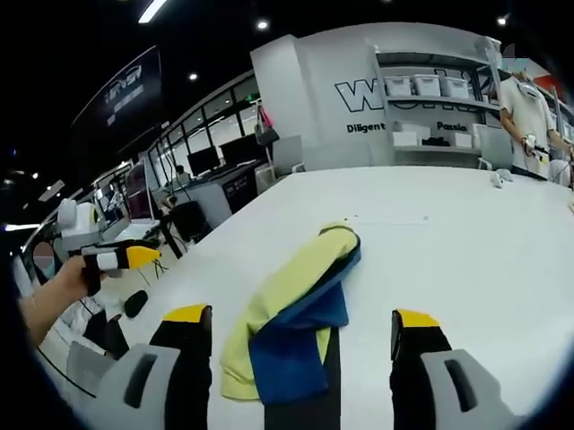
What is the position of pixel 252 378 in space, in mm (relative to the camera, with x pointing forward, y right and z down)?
(181, -59, 200)

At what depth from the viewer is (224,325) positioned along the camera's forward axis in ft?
0.950

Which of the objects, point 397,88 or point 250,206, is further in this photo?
point 397,88

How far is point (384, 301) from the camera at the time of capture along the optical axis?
266 millimetres

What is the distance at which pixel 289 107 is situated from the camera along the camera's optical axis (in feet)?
7.326

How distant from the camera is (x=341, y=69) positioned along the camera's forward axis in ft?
6.202

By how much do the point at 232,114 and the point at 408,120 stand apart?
3333 mm

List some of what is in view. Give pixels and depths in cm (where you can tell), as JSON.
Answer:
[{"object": "template", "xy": [306, 408]}, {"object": "garment", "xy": [296, 313], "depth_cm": 22.2}]

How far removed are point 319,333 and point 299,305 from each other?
0.210ft

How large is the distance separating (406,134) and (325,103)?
1.263m

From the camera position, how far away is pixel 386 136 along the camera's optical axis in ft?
7.130

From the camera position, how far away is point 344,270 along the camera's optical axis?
304mm

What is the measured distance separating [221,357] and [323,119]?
9.185 feet

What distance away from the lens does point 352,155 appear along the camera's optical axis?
1.073 metres

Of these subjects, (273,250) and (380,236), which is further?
(273,250)

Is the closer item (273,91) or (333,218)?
(333,218)

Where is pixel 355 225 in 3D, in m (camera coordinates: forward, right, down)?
(0.487, 0.154, 0.001)

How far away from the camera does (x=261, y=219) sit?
666 millimetres
